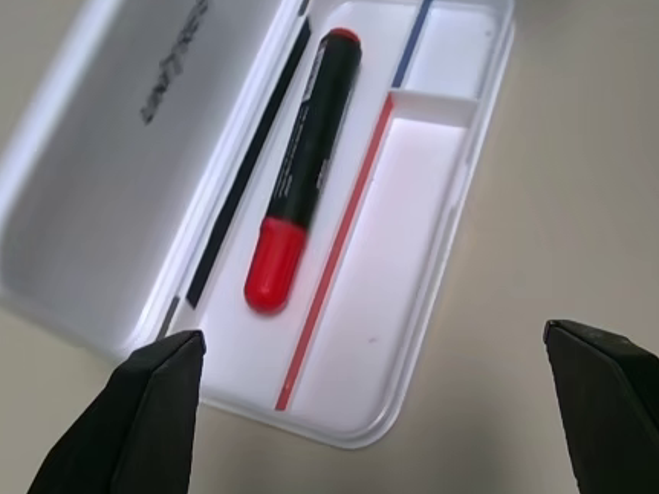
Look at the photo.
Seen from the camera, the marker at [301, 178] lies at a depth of 0.229 m.
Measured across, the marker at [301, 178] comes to 0.018 m.
